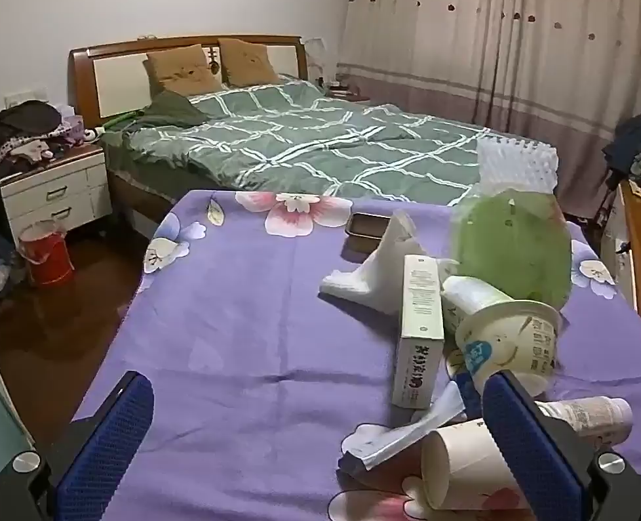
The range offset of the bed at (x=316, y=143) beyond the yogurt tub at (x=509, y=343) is 131.2 cm.
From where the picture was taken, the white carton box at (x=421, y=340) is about 26.8 cm away.
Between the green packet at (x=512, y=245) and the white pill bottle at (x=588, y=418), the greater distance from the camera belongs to the green packet.
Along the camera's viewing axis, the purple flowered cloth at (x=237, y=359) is 33.4 cm out.
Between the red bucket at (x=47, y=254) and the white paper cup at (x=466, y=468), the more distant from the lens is the red bucket.
